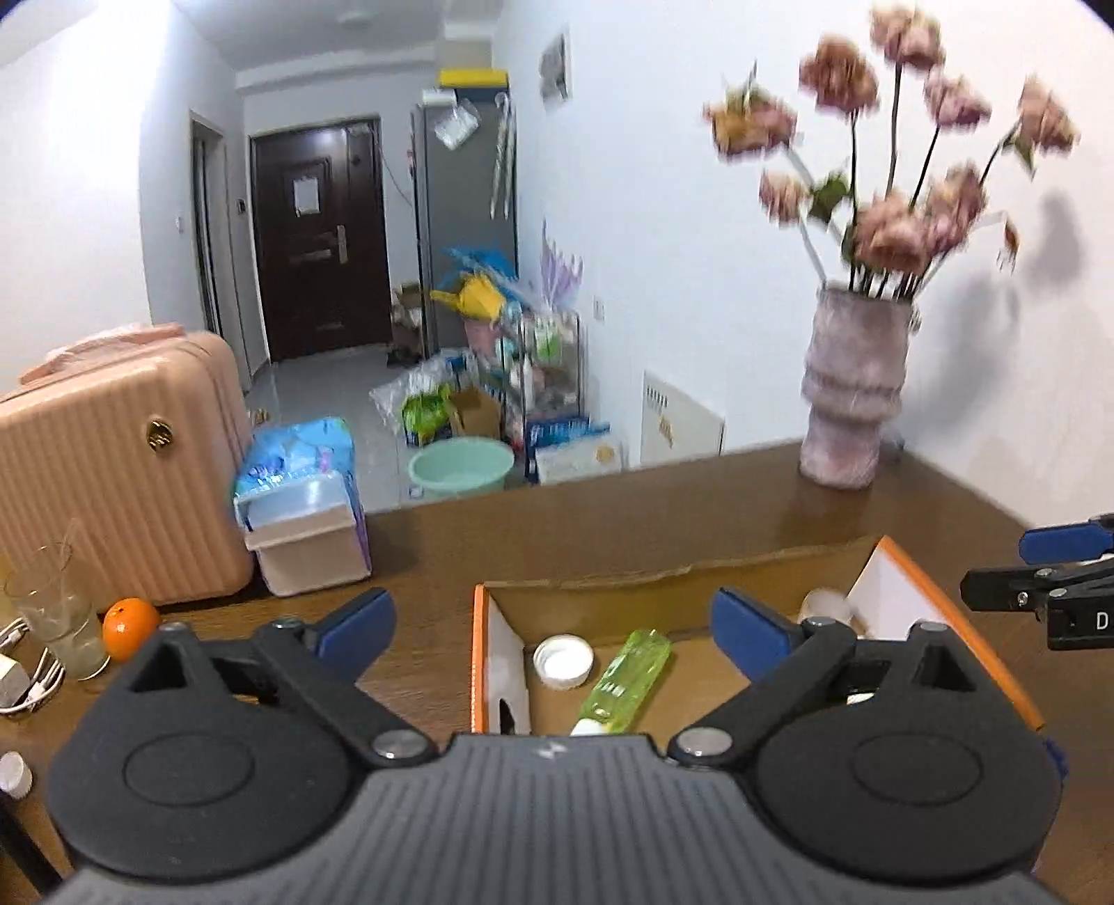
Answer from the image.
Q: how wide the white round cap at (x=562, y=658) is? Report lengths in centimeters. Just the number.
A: 4.2
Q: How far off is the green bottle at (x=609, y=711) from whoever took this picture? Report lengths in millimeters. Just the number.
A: 295
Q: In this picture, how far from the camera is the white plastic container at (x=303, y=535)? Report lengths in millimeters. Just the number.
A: 398
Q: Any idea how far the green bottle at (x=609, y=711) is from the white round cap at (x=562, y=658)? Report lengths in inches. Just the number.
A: 2.6
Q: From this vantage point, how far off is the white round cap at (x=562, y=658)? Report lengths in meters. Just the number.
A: 0.353
